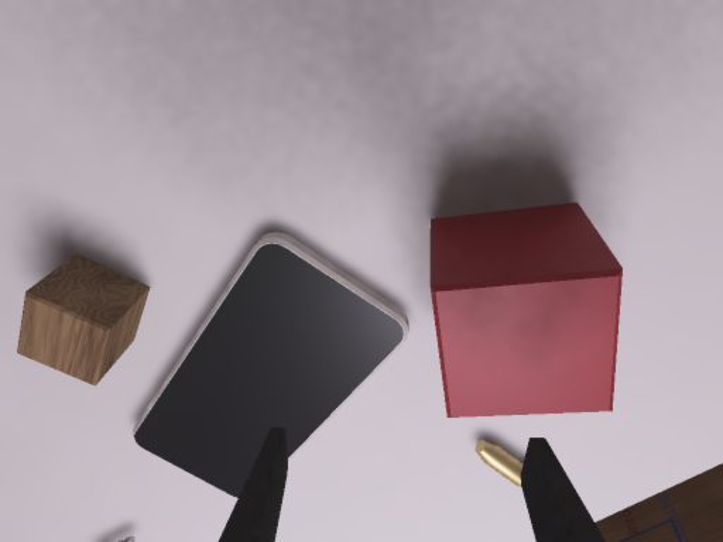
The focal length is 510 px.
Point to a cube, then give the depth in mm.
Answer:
(524,312), 148 mm

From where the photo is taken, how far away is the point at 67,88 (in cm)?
18.6

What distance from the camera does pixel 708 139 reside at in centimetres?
16.8

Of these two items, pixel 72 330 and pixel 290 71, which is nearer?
pixel 290 71

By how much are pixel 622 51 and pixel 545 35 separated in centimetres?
2.4

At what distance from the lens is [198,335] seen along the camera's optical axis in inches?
8.89

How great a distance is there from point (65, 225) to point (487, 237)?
174mm

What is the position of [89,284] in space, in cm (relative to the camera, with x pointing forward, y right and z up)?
(21.0, -11.2, -0.6)

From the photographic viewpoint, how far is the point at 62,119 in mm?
192

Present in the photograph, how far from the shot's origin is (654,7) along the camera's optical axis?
0.153 m

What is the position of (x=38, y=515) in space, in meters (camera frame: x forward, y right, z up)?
(0.325, -0.207, -0.157)

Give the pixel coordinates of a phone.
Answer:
(269, 363)

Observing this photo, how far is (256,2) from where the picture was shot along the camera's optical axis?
0.541 ft

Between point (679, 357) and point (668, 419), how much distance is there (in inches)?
1.38

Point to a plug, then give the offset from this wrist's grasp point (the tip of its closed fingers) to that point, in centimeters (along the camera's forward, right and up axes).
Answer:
[500,460], offset (10.7, 5.4, -4.2)

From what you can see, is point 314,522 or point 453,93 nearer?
point 453,93

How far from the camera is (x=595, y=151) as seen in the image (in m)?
0.175

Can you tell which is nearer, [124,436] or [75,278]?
[75,278]

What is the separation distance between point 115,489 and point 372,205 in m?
0.241

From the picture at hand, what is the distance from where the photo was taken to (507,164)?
180 mm
